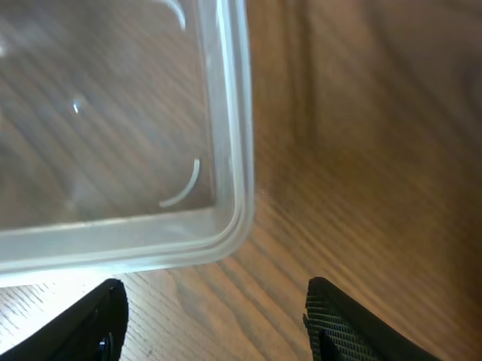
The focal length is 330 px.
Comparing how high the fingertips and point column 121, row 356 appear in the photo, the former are higher.
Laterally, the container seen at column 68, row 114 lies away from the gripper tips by 3.8 in left.
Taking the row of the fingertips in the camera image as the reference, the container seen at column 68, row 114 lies above it.
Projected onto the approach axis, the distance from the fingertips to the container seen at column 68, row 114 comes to 5.8 in.
